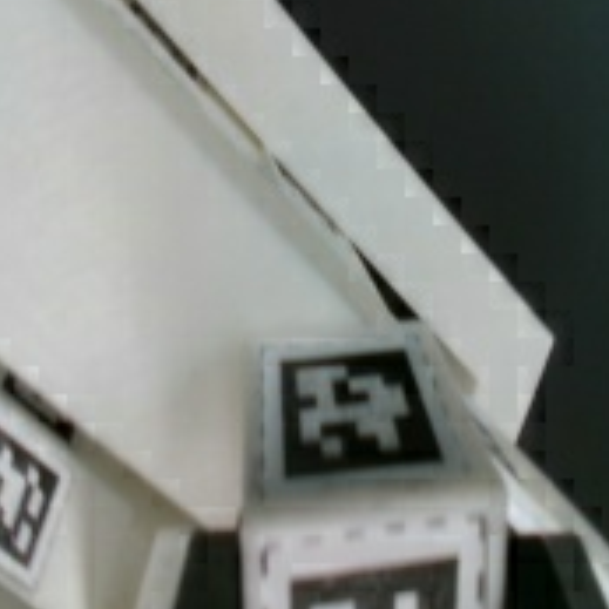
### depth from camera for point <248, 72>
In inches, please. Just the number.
6.0

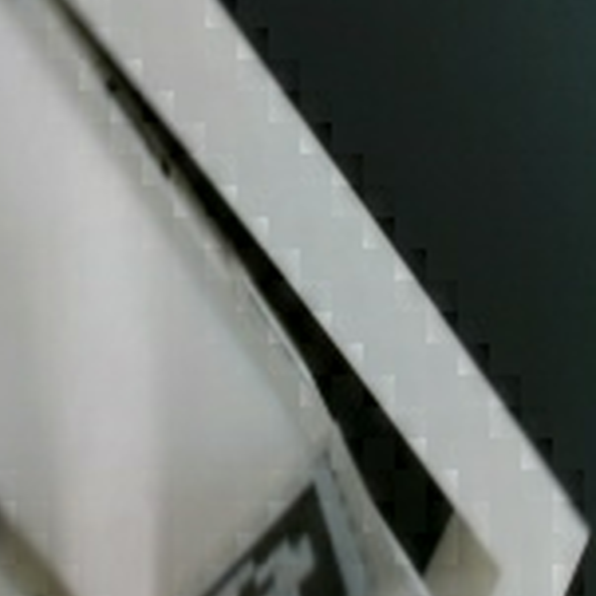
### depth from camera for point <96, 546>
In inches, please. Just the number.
3.2

